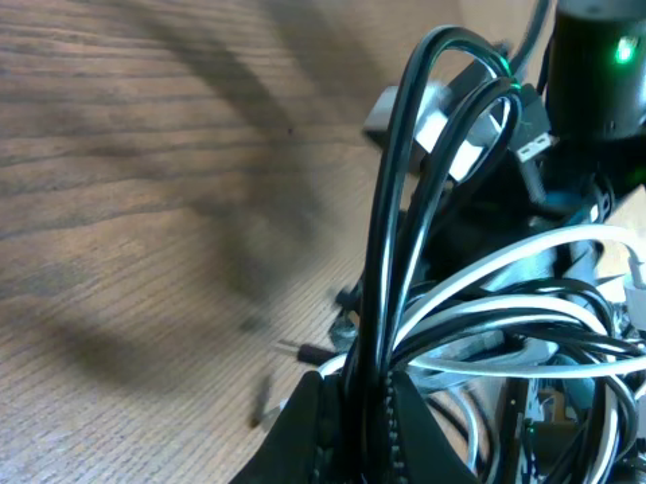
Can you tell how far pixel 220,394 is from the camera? 212 mm
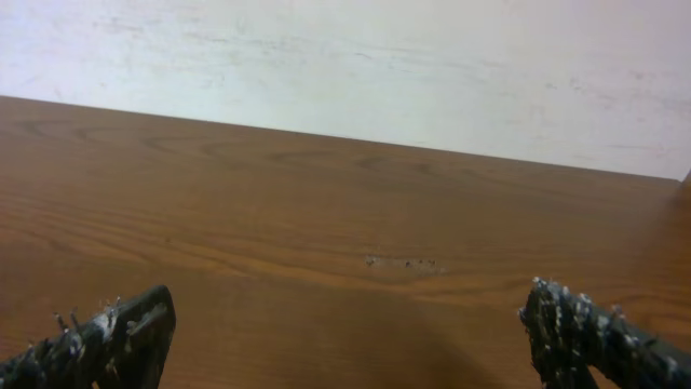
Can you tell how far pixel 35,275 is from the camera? 301 mm
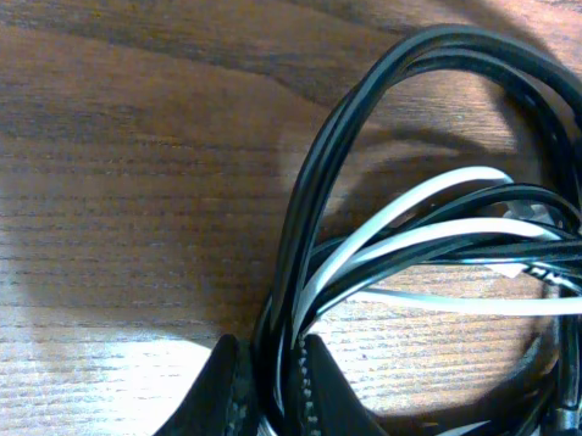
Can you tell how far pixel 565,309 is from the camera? 98 mm
